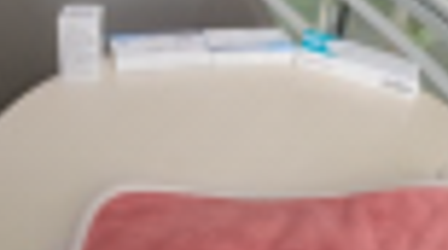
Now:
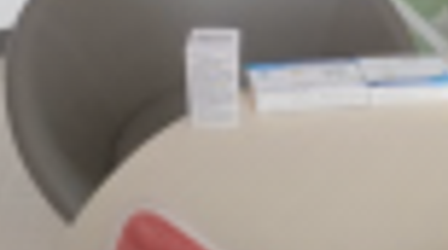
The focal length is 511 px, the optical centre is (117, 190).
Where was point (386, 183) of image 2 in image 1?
[218, 120]
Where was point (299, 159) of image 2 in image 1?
[148, 105]
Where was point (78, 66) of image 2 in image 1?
out of view
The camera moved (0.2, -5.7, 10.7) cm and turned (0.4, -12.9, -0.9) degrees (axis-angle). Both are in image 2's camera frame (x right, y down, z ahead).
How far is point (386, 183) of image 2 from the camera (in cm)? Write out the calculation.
In image 1: (218, 120)
Lens distortion: too large to triangulate
Depth ≈ 35.1 cm
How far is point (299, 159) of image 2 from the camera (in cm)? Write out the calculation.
In image 1: (148, 105)
Lens distortion: too large to triangulate
Depth ≈ 38.7 cm
